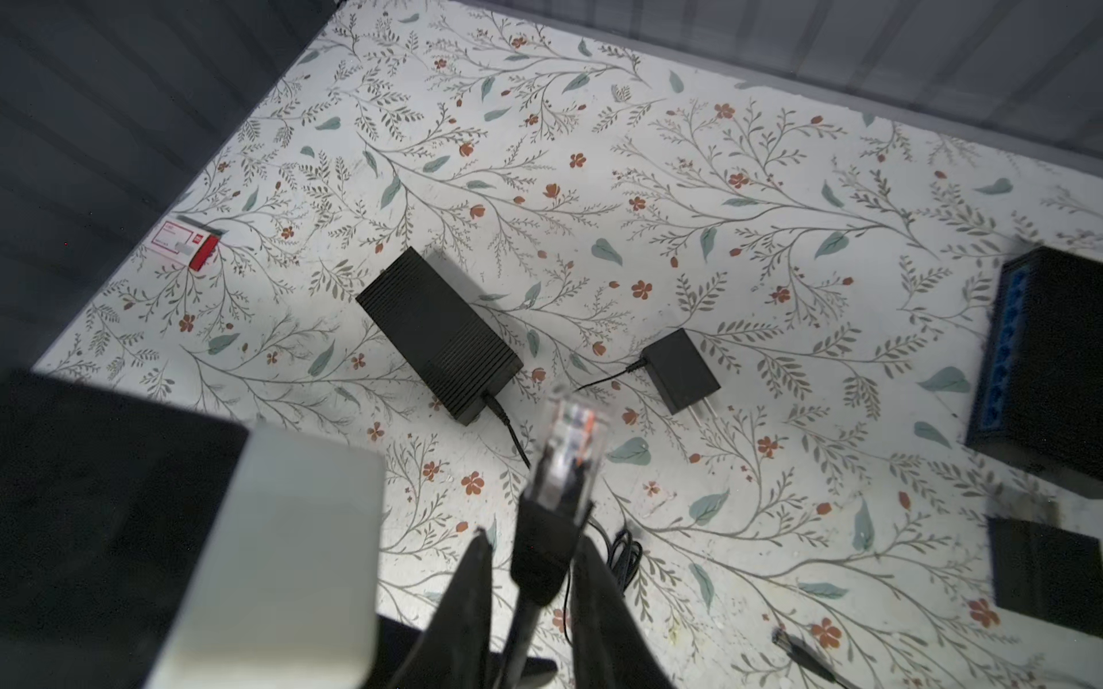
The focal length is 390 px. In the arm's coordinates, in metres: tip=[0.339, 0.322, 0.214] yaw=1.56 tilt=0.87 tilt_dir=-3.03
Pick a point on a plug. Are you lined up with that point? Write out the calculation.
Plug: pixel (683, 379)
Spot straight below the gripper: (527, 557)
Gap right in the picture ≈ 0.087 m
Gap up in the picture ≈ 0.088 m
Picture right, in the arm's axes = (cos(yaw), sin(yaw)) = (cos(1.56), sin(1.56)) = (0.011, 1.000)
Picture up, in the arm's axes = (-sin(yaw), cos(yaw)) = (-1.000, 0.011)
Move = gap right × picture right + gap up × picture up = 0.087 × (0.011, 1.000) + 0.088 × (-1.000, 0.011) = (-0.087, 0.088) m
Goal = tip + move = (0.339, 0.322) + (-0.087, 0.088) = (0.252, 0.410) m
Length of the move = √((-0.087)² + 0.088²) = 0.124 m
Lined up (within 0.02 m)? 0.124 ≥ 0.02, so no
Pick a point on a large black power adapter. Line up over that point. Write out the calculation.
Large black power adapter: pixel (434, 328)
Spot straight below the gripper: (527, 557)
Gap right in the picture ≈ -0.100 m
Gap up in the picture ≈ 0.136 m
Picture right, in the arm's axes = (cos(yaw), sin(yaw)) = (cos(1.56), sin(1.56)) = (0.011, 1.000)
Picture up, in the arm's axes = (-sin(yaw), cos(yaw)) = (-1.000, 0.011)
Move = gap right × picture right + gap up × picture up = -0.100 × (0.011, 1.000) + 0.136 × (-1.000, 0.011) = (-0.137, -0.099) m
Goal = tip + move = (0.339, 0.322) + (-0.137, -0.099) = (0.202, 0.223) m
Length of the move = √((-0.137)² + (-0.099)²) = 0.169 m
Already lined up (within 0.02 m)? 0.169 ≥ 0.02, so no
